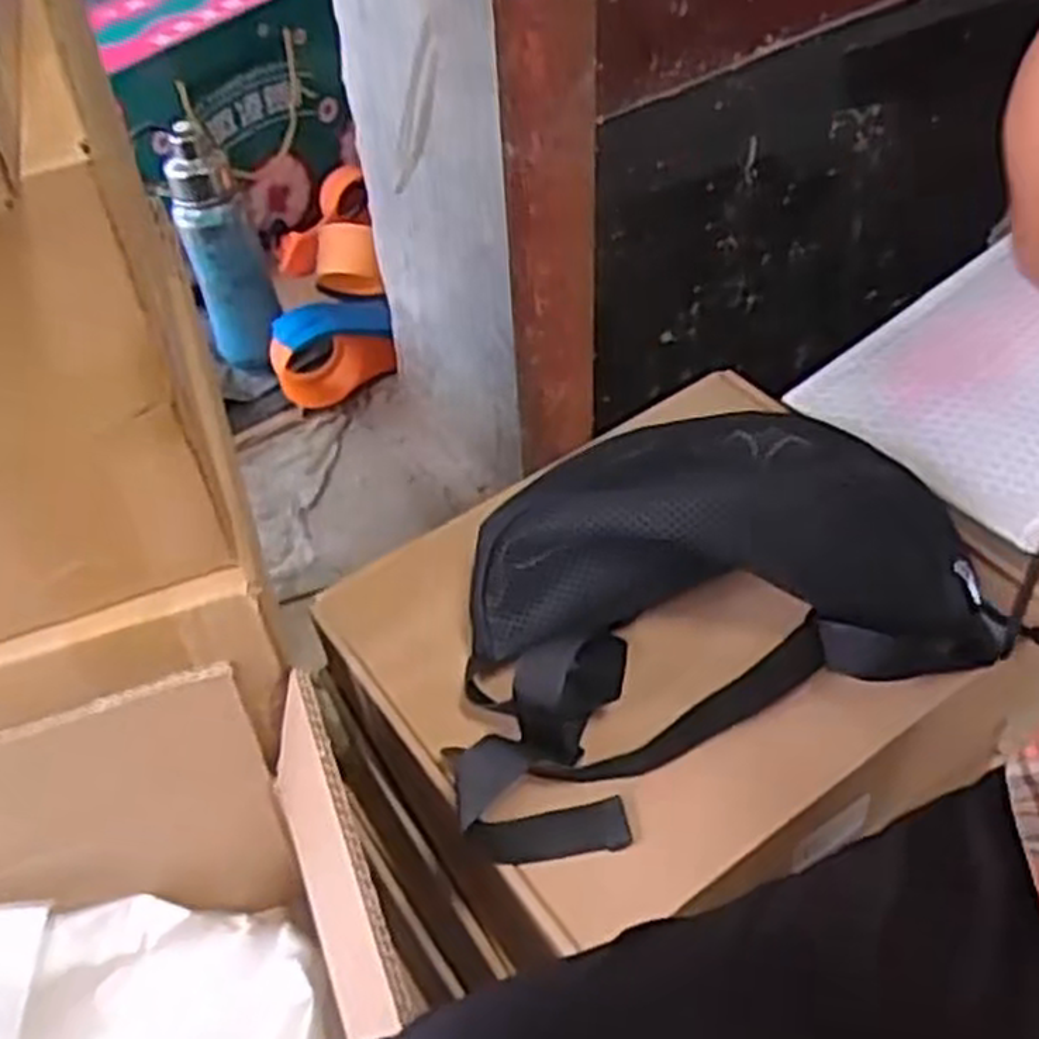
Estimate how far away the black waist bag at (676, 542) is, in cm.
53.3
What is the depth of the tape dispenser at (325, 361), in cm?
101.1
